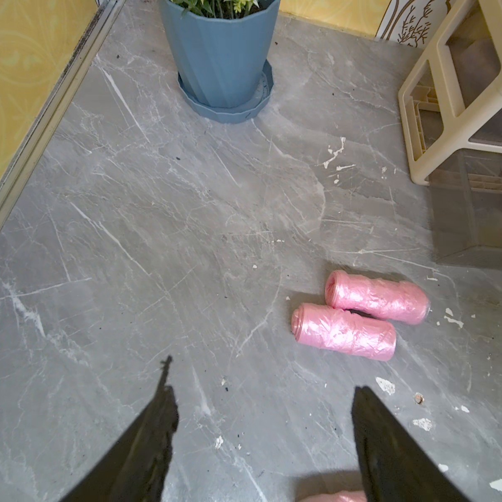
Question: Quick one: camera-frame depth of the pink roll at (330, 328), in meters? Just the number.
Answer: 0.274

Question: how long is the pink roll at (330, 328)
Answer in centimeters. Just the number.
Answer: 10.3

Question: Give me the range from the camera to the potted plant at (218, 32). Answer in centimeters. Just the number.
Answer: 27.4

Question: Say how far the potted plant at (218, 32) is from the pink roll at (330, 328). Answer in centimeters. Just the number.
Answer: 29.2

